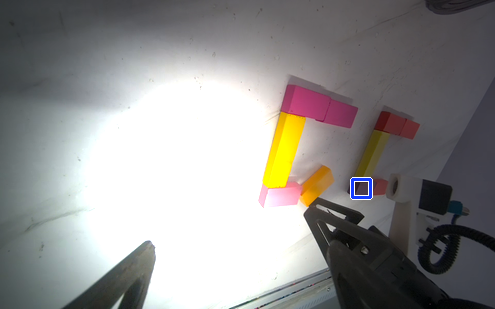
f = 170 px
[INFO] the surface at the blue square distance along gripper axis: 19 cm.
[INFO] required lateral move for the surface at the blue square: Right.
